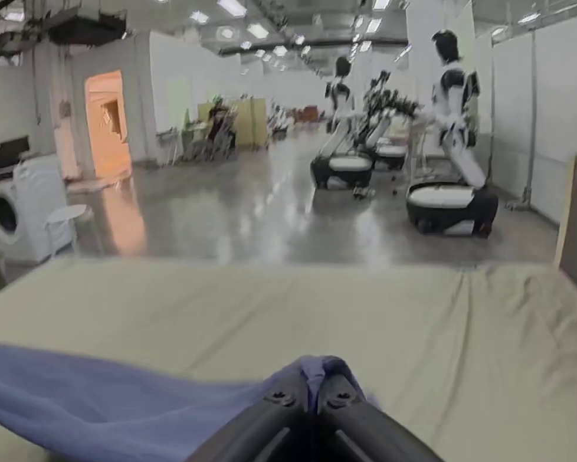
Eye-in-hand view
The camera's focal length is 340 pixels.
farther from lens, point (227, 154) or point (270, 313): Point (227, 154)
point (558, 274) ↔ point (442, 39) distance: 2.00 m
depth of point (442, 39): 2.05 m
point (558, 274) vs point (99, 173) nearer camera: Point (558, 274)
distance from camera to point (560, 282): 0.78 m
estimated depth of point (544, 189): 2.49 m
